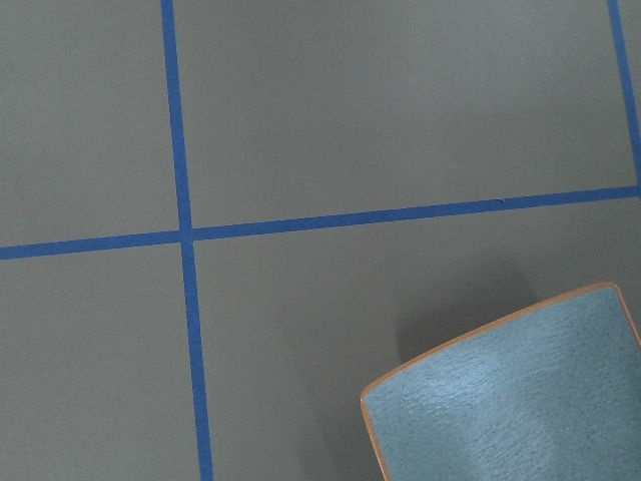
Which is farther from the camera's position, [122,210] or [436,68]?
[436,68]

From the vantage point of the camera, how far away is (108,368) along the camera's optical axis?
364 millimetres

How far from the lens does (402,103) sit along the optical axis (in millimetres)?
402

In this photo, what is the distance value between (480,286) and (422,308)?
0.176 feet

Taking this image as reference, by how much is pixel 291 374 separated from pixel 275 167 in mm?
170

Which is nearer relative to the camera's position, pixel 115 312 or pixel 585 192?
pixel 115 312

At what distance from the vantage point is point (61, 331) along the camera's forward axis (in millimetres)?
363

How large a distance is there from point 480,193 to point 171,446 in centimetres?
32.6

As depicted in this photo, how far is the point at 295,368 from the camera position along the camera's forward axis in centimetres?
37.6

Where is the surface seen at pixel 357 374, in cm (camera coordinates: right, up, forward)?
(3.0, -10.7, 37.9)

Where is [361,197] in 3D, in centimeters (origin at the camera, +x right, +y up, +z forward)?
(3.4, 3.8, 39.2)

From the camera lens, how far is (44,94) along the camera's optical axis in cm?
37.8

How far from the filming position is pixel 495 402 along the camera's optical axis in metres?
0.331

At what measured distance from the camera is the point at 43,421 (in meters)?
0.357

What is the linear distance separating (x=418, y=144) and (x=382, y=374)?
0.642ft

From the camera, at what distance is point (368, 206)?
0.392 metres

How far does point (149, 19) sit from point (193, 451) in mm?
355

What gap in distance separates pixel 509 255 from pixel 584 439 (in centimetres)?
14.9

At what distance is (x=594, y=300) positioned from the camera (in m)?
0.334

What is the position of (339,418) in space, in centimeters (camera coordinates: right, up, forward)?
(1.5, -14.2, 37.5)

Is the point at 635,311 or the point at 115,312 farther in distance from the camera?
the point at 635,311
